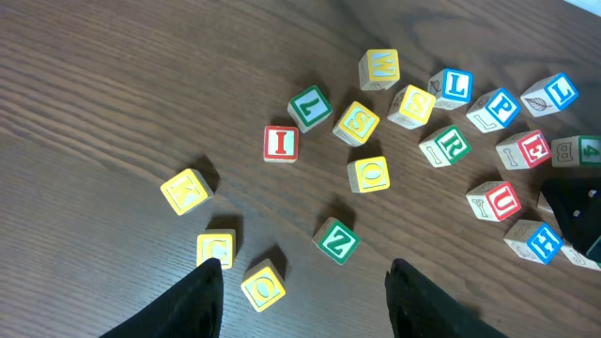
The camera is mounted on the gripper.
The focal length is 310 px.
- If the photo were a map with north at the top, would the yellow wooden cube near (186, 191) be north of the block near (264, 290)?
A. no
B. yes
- B
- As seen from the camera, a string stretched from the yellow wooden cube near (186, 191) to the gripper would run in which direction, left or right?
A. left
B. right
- B
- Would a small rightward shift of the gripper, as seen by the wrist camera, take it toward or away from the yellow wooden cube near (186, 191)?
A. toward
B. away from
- B
